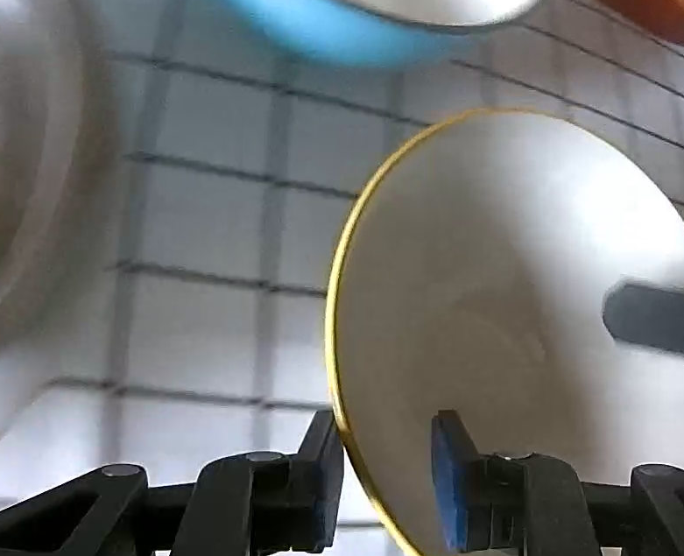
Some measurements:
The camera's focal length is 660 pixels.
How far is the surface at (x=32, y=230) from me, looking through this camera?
135mm

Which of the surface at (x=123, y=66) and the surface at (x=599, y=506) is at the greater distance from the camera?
the surface at (x=123, y=66)

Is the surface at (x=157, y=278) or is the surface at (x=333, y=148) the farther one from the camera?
the surface at (x=333, y=148)

